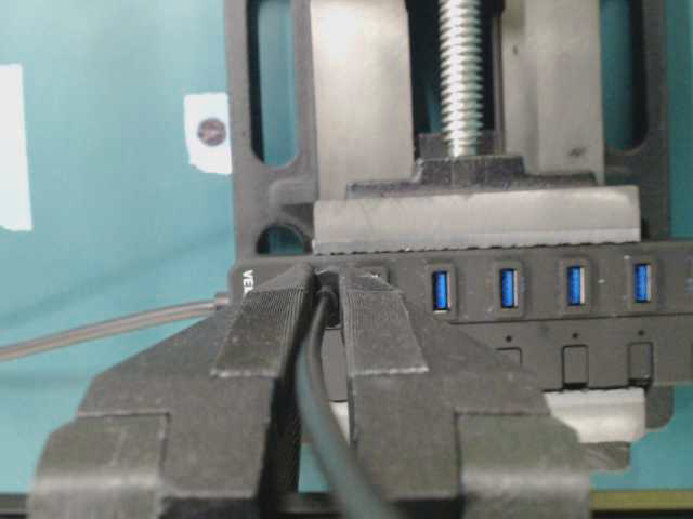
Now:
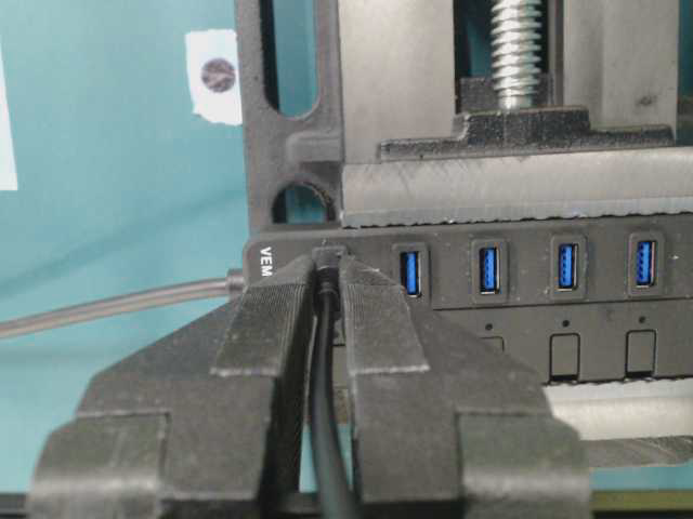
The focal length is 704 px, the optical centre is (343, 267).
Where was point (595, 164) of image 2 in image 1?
[528, 201]
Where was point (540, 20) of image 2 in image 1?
[482, 83]
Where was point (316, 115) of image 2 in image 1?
[296, 165]
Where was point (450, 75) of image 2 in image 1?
[409, 129]
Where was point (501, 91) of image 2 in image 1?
[450, 142]
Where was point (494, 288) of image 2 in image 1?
[445, 307]
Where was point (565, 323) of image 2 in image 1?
[508, 339]
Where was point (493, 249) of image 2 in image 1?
[444, 273]
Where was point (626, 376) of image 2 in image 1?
[564, 387]
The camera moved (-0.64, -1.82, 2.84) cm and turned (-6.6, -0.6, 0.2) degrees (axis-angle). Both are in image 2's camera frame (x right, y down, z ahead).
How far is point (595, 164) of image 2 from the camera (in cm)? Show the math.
Match in image 1: (528, 201)
Lens distortion: small
Without the rotation = (528, 201) rotated by (6.6, 0.6, -0.2) degrees = (539, 117)
Shift in x = 539 - 595 = -56 px
Pixels from centre = 539 - 343 = 196 px
Depth = (focal length × move right - pixels from centre × move ahead) / shift = (704 × (-0.64) - 196 × 2.84) / (-56) = (-450.56 - 556.64) / (-56) = -1007.2 / (-56) = 18.0 cm
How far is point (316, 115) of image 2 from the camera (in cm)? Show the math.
Match in image 1: (296, 165)
Lens distortion: small
Without the rotation = (296, 165) rotated by (6.6, 0.6, -0.2) degrees = (302, 81)
Shift in y = 81 - 115 = -34 px
Pixels from centre = 81 - 267 = -186 px
Depth = (focal length × move down - pixels from centre × move ahead) / shift = (704 × (-1.82) - (-186) × 2.84) / (-34) = (-1281.28 - (-528.24)) / (-34) = -753.04 / (-34) = 22.1 cm
